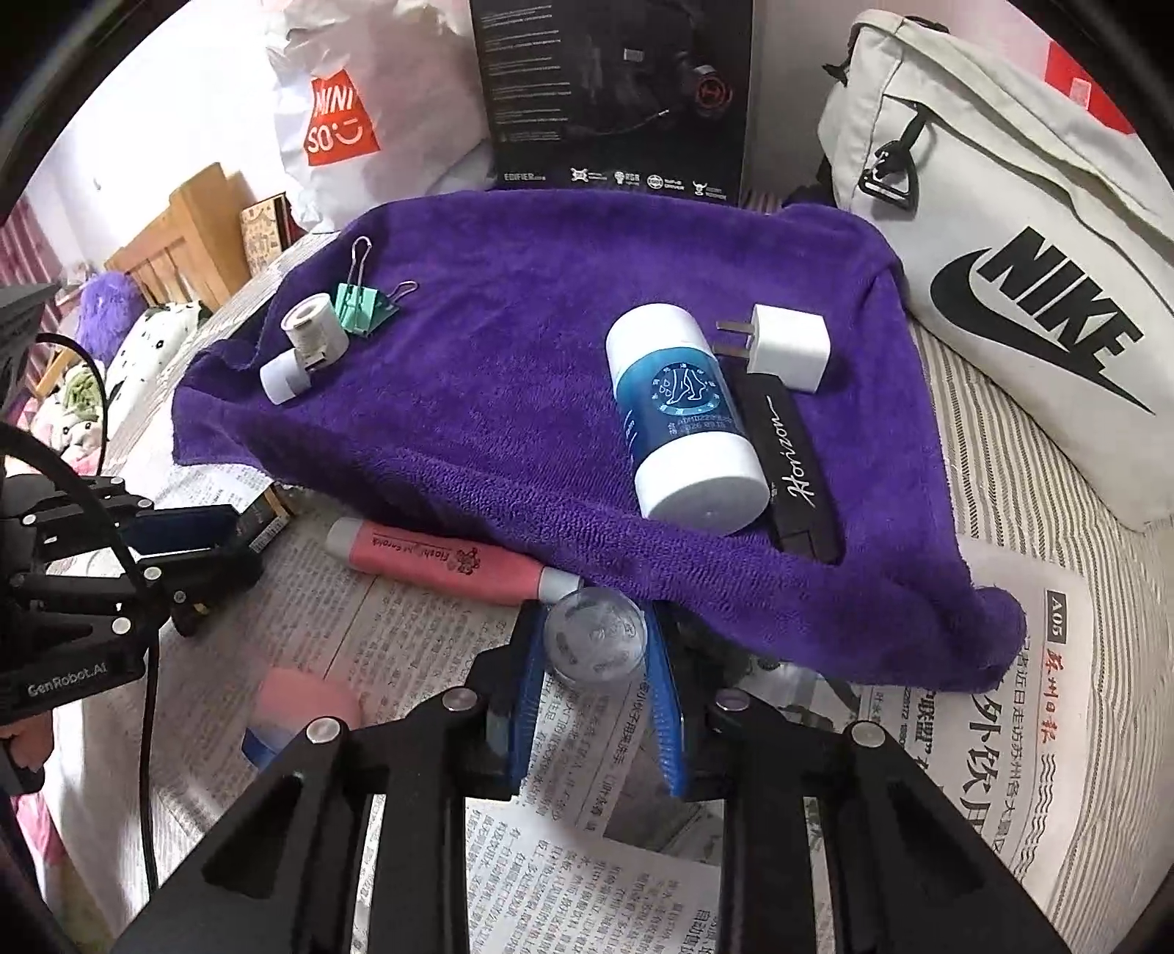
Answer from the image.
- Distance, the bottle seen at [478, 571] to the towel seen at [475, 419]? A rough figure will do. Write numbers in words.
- Seven centimetres
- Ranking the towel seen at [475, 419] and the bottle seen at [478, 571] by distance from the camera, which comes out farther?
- The towel
